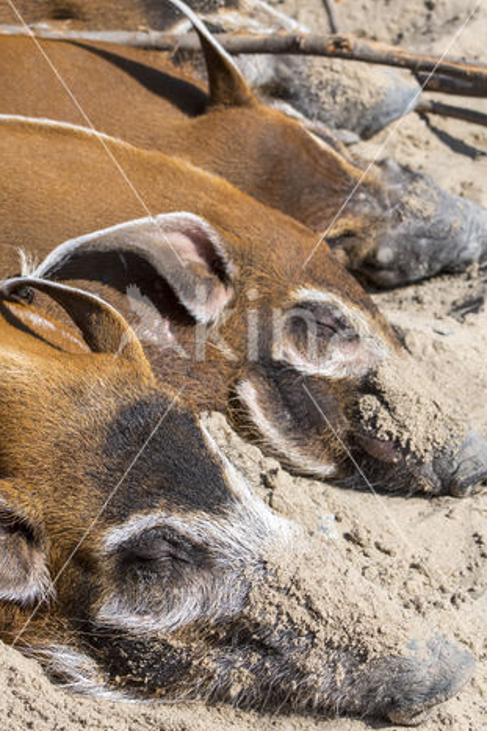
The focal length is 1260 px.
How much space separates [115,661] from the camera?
2.52 m

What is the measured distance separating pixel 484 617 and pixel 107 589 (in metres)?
0.90

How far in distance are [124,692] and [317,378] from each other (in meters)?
1.13

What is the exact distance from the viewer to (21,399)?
8.18 feet

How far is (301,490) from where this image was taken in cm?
313

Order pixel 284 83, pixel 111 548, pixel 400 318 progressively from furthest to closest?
pixel 284 83 > pixel 400 318 > pixel 111 548

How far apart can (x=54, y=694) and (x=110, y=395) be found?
59 cm

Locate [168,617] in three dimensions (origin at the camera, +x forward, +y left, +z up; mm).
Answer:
(2505, 149, -499)

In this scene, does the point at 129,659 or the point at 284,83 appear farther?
the point at 284,83

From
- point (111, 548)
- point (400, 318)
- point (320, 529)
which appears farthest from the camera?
point (400, 318)

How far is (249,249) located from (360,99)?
1607mm

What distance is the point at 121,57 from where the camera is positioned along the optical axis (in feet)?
13.6

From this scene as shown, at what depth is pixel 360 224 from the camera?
13.1 ft

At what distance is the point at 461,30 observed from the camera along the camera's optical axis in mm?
5312

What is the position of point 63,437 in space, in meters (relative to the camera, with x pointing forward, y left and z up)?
(2.49, 0.36, -0.14)

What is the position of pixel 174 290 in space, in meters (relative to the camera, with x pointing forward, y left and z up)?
(3.21, 0.18, 0.19)

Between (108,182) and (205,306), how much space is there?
16.9 inches

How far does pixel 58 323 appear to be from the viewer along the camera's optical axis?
119 inches

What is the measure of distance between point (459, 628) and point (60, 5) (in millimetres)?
2777

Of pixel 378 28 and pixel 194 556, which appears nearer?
pixel 194 556

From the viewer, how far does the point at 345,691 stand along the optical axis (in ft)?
8.29

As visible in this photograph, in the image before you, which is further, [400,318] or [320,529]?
[400,318]

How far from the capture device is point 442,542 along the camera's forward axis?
311 cm
